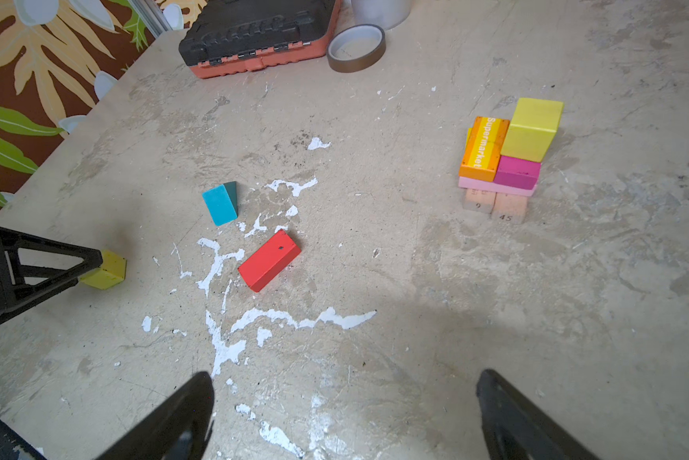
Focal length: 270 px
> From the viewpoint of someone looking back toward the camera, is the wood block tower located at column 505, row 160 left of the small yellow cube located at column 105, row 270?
Yes.
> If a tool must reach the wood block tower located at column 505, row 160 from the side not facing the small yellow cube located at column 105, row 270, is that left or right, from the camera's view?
Right.
